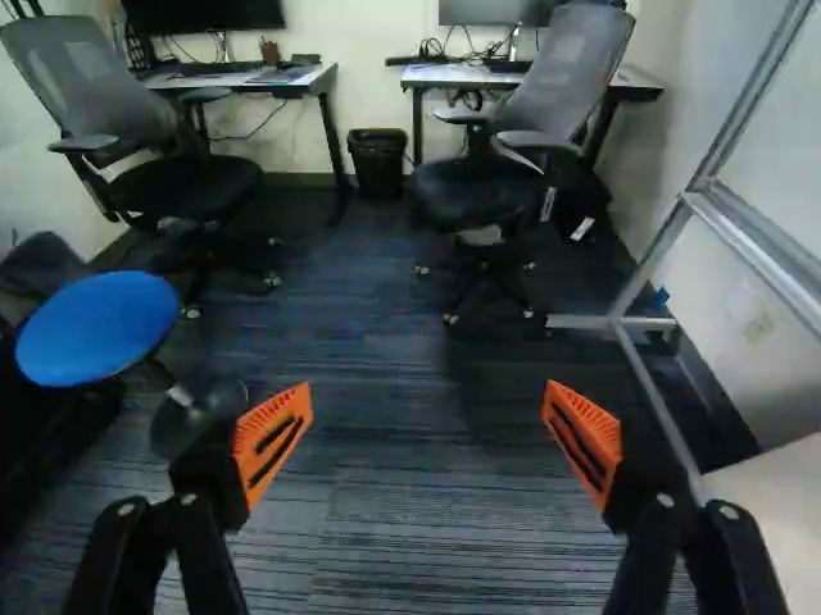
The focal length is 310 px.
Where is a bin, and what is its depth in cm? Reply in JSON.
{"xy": [379, 163], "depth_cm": 195.7}
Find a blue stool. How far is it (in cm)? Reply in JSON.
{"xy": [98, 328], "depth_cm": 65.8}
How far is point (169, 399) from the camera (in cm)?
107.3
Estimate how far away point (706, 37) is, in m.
1.135
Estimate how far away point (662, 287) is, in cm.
137.7
